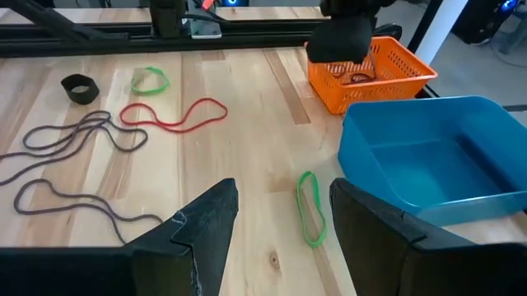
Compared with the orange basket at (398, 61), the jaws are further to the left in the image.
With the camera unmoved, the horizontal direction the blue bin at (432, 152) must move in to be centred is left.
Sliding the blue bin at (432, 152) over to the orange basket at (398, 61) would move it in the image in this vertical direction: up.
